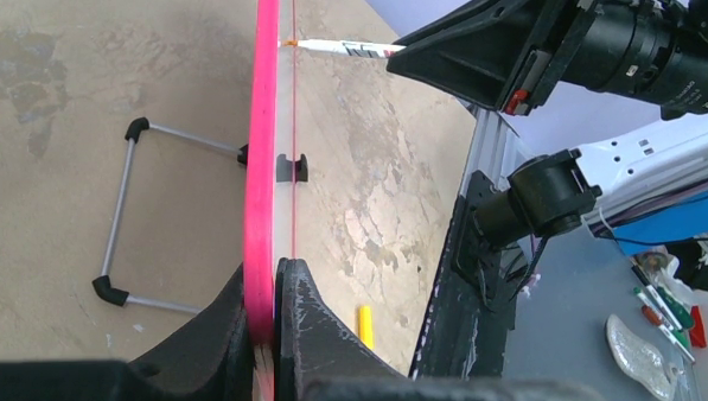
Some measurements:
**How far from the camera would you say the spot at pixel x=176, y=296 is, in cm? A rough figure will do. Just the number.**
37

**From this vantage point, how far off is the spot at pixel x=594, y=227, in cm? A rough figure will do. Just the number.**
96

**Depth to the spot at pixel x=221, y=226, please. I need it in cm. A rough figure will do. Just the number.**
42

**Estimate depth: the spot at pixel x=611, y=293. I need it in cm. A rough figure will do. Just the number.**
89

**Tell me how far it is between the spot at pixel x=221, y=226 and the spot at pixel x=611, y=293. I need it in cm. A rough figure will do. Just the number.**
73

